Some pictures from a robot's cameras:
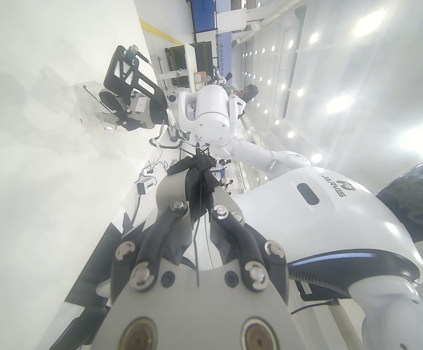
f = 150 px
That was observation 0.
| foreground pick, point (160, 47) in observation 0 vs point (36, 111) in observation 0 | point (36, 111) in observation 0 |
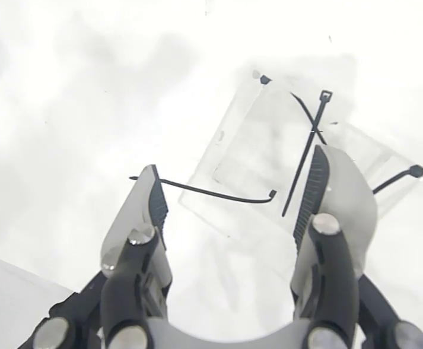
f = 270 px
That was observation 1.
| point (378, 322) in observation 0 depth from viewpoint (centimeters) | 23.7 |
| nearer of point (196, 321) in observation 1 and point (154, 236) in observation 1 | point (154, 236) in observation 1 |
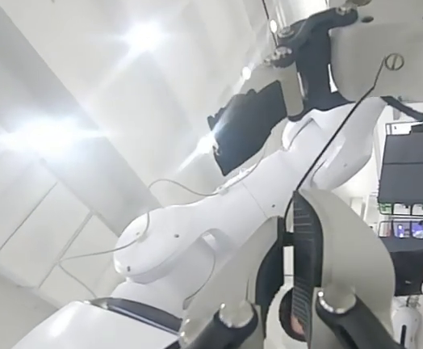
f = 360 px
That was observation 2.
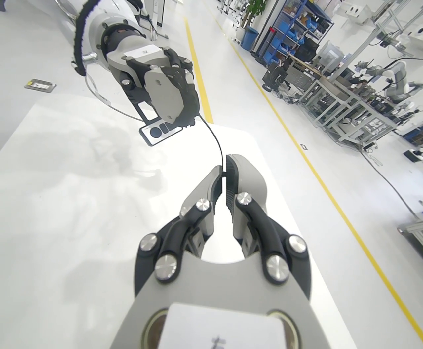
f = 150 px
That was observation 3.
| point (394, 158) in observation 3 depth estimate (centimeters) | 414.6 |
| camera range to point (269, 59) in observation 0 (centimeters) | 528.3 |
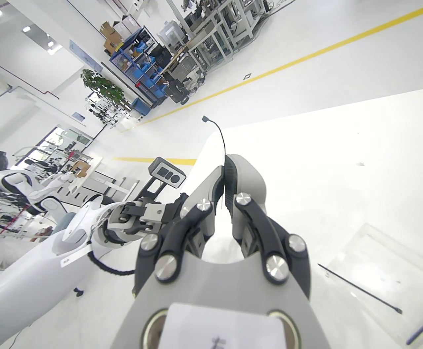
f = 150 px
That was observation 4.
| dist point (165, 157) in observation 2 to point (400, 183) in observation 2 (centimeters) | 315.5 |
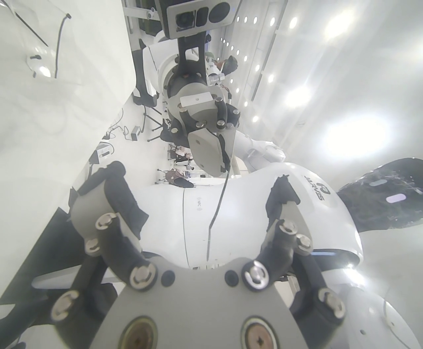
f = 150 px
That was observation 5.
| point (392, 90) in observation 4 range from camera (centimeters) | 105.7 |
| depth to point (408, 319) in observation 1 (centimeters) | 17.0 |
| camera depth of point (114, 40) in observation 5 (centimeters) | 43.5 |
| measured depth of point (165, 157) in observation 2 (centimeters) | 505.2 |
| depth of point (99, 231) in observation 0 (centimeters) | 32.2 |
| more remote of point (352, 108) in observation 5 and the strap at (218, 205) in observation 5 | point (352, 108) in observation 5 |
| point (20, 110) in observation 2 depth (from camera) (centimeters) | 399.6 |
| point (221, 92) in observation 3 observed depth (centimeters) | 232.7 |
